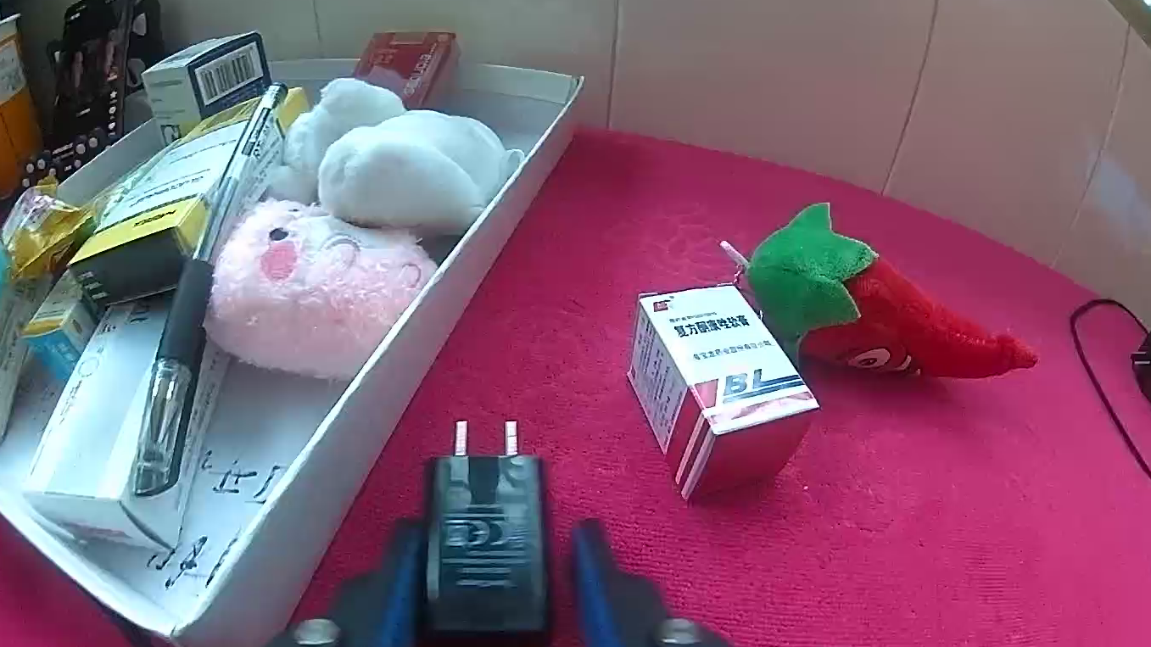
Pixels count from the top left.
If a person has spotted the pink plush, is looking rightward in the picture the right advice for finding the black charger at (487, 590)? yes
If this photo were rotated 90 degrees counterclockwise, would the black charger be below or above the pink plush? above
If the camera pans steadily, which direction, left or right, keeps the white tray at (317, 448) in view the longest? left
